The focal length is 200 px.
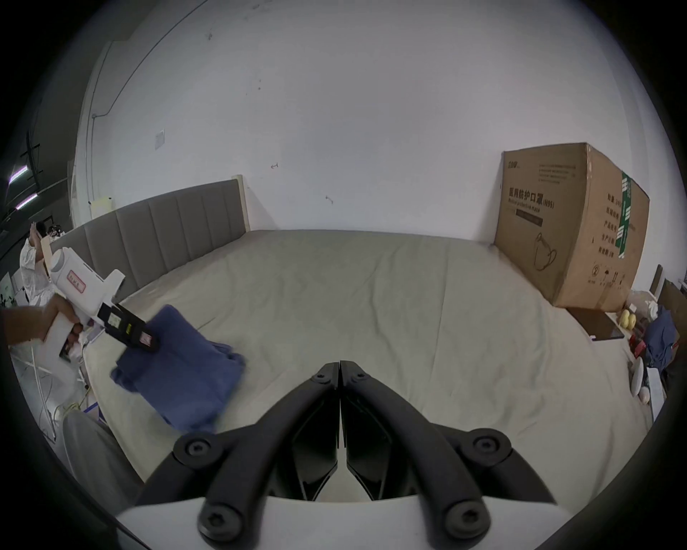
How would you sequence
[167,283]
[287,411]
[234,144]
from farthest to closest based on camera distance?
[234,144] > [167,283] > [287,411]

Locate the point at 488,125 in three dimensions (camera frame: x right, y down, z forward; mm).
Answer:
(720, -745, 653)

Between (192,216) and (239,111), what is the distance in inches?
30.38

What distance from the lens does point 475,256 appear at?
0.72m

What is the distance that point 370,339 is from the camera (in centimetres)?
37.1

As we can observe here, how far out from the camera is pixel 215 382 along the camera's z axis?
0.25 m

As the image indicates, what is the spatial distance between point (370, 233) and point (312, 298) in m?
0.62

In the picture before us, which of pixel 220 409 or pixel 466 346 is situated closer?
pixel 220 409

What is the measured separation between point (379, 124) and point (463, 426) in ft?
3.74

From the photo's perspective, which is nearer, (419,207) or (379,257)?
(379,257)

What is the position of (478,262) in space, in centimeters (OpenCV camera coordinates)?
(52.0, -5.1, 67.2)

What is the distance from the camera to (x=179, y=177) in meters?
1.23

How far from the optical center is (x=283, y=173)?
1.06m

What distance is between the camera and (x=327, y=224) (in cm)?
113.4

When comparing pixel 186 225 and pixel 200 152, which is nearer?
pixel 186 225

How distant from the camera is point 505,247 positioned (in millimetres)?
769

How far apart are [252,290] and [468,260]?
75.9 centimetres

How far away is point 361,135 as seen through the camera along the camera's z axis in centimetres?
86.5

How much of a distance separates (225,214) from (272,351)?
1017 mm

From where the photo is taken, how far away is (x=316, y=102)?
82.3cm

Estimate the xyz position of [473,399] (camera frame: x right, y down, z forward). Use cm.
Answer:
(20.0, 19.0, 23.2)

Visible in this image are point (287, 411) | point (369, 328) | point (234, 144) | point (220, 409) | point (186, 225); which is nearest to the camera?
point (287, 411)

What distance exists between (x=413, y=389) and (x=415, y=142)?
40.13 inches
